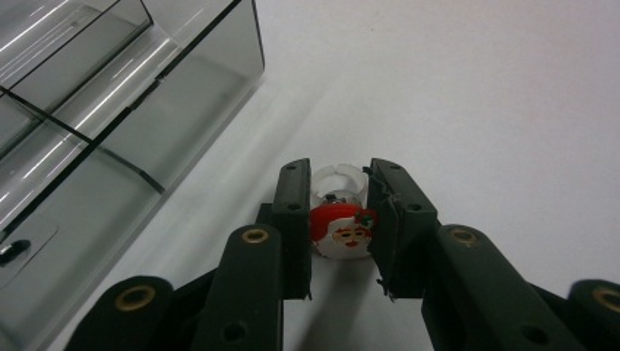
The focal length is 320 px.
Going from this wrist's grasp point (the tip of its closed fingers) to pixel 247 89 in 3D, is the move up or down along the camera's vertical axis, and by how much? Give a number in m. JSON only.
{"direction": "up", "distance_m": 0.041}

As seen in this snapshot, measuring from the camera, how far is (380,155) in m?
0.122

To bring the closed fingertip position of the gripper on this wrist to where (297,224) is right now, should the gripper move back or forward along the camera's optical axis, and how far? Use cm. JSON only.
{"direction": "back", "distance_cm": 4.0}

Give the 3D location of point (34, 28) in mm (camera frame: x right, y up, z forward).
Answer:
(-132, 70, 151)

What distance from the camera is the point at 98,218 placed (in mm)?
85

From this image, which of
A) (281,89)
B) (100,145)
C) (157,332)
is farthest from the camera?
(281,89)

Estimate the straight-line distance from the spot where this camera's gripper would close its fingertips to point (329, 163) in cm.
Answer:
1.4

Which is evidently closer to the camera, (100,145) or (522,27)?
(100,145)

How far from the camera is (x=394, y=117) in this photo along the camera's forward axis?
129 mm

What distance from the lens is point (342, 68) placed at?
14.1 cm

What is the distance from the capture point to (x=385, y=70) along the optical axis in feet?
0.458

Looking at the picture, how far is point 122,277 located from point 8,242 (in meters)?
0.044

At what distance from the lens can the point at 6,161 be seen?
11.6cm

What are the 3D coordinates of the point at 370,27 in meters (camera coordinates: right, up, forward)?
(0.029, 0.071, 0.151)

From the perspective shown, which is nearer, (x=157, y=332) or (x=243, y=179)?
(x=157, y=332)

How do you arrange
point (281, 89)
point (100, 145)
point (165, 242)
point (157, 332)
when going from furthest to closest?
1. point (281, 89)
2. point (165, 242)
3. point (100, 145)
4. point (157, 332)

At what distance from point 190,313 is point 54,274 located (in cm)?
4.4

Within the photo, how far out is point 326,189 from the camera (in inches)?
3.77

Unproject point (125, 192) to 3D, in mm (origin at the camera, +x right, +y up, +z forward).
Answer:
(-52, -5, 89)

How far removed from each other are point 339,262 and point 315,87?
0.074m

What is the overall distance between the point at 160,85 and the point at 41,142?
7.5 cm

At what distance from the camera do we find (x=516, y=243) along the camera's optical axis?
0.107m

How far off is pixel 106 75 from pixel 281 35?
0.255 feet

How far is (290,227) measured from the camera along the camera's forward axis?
74mm

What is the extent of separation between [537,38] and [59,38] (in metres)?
0.225

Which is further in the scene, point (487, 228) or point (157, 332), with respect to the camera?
point (487, 228)

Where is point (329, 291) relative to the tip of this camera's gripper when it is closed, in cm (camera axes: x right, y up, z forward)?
(-0.3, -3.0, -1.2)
